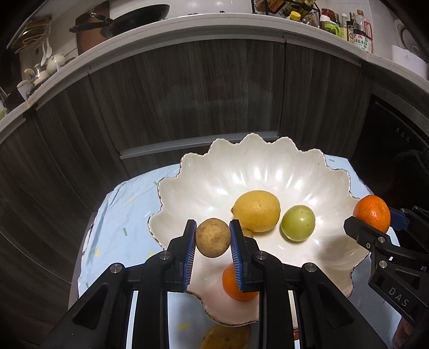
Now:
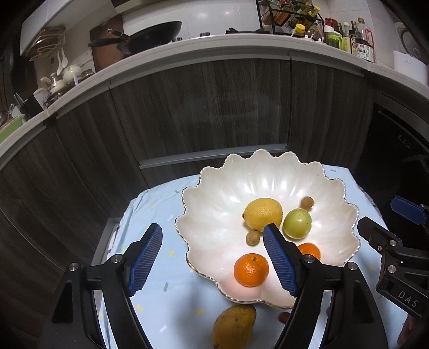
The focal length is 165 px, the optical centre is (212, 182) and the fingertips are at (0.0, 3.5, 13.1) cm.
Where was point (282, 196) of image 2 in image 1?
[277, 188]
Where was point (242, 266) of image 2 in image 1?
[231, 277]
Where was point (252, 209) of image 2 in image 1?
[243, 204]
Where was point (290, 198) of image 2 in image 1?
[286, 191]
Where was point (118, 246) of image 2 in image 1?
[91, 248]
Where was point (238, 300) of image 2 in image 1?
[226, 321]
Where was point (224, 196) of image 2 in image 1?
[209, 187]
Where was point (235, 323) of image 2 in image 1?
[226, 343]
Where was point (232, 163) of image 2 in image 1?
[218, 149]
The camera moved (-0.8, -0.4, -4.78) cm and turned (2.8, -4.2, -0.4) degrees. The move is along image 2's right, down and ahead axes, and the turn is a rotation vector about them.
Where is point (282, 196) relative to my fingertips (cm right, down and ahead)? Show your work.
In image 1: (277, 188)
Lens distortion: too large to triangulate
Depth by eye: about 30.9 cm
Right of the camera: about 14.1 cm
Down from the camera: about 2.8 cm
Offset = (right, down, depth) - fingertips = (14.1, 2.8, 30.9) - (0.0, 3.5, 13.1) = (14.1, -0.7, 17.8) cm
If I closed now, would that point be between the fingertips? no
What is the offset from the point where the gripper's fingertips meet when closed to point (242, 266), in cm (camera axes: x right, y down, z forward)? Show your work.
In image 1: (231, 277)
Lens distortion: large, but it mostly cancels out here
Corrected for the turn = (231, 277) rotated by (-2.8, 4.2, 0.4) degrees = (243, 289)
Parallax in y = 289 - 266 = 23 px
Pixels from centre = 289 - 182 = 107 px
Depth = (focal length * move down - pixels from centre * move ahead) / parallax = (165 * (-0.4) - 107 * (-4.78)) / 23 = (-66 - (-511.46)) / 23 = 445.46 / 23 = 19.4 cm
Right of the camera: about 3.9 cm
Down from the camera: about 11.0 cm
Offset = (right, down, depth) - fingertips = (3.9, 11.0, 19.4) - (0.0, 3.5, 13.1) = (3.9, 7.5, 6.3) cm
If I closed now, would that point be between the fingertips? no
